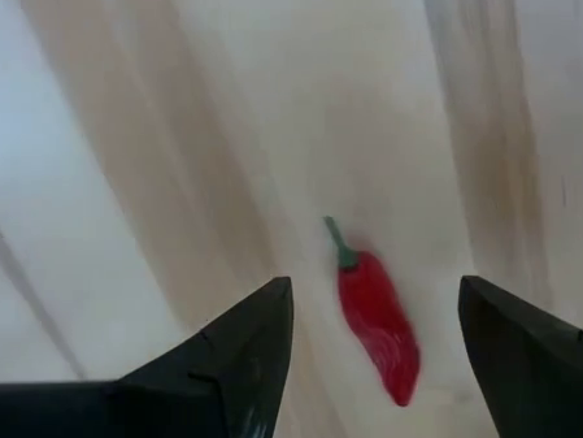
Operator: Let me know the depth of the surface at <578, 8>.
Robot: 0.087 m
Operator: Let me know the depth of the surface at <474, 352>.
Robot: 0.092 m
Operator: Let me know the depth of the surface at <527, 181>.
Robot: 0.102 m
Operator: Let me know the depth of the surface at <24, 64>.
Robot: 0.110 m
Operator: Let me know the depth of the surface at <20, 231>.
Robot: 0.128 m
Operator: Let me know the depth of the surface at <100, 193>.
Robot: 0.120 m
